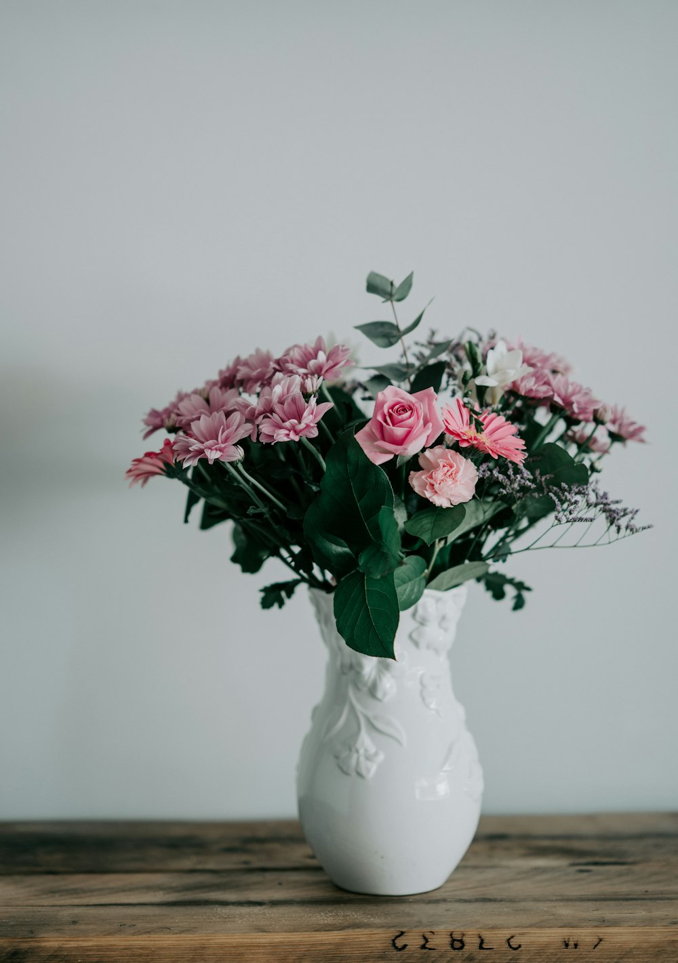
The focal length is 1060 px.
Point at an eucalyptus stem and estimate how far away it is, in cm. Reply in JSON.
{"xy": [402, 343], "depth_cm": 74.2}
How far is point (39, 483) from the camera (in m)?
0.947
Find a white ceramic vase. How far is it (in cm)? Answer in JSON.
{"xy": [390, 759], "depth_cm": 75.5}
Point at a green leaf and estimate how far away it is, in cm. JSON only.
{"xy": [346, 506], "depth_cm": 68.8}
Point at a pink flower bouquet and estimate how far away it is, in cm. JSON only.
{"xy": [392, 465], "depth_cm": 72.7}
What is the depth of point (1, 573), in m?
0.941
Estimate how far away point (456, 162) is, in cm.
97.6
